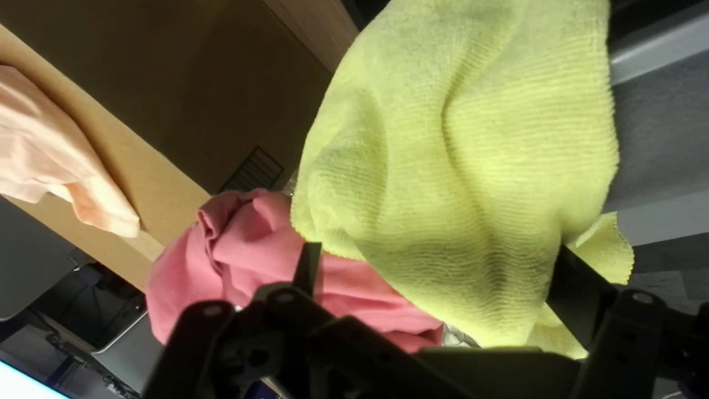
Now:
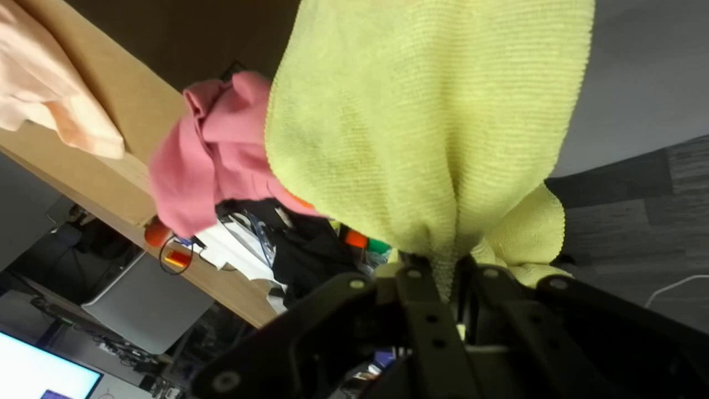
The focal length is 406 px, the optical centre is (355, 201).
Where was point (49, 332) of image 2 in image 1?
[60, 369]
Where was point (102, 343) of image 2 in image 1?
[111, 384]
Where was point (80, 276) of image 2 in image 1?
[96, 312]
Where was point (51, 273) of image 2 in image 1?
[69, 309]
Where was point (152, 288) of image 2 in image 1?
hidden
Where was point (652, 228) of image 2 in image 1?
[691, 301]
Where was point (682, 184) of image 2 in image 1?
out of view
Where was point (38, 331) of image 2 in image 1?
[49, 368]
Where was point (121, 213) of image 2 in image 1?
[134, 281]
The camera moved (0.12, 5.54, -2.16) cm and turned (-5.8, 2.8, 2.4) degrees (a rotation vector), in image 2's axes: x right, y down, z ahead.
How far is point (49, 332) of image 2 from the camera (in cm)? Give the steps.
In image 1: (60, 369)
Lens distortion: small
Without the rotation = (60, 369) rotated by (5.8, -2.8, -2.4) degrees = (47, 340)
Parallax in y = 340 − 332 = 8 px, too small to triangulate
Depth ≈ 290.3 cm
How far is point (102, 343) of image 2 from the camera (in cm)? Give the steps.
In image 1: (111, 384)
Lens distortion: small
Without the rotation = (111, 384) rotated by (5.8, -2.8, -2.4) degrees = (101, 351)
Parallax in y = 351 − 343 = 8 px, too small to triangulate
Depth ≈ 300.3 cm
